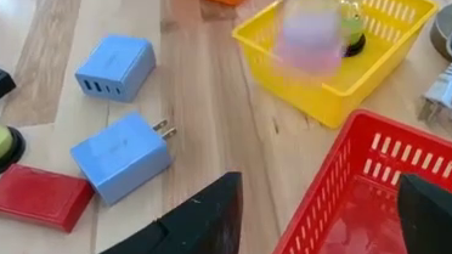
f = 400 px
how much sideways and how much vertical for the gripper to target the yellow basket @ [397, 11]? Approximately 0.094 metres right and 0.024 metres up.
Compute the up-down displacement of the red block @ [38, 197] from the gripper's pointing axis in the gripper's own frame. Just 0.084 metres down.
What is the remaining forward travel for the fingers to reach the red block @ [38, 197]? The red block @ [38, 197]: 0.132 metres.
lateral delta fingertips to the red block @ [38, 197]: Maybe 0.175 metres left.
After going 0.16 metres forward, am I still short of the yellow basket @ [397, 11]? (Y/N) Y.
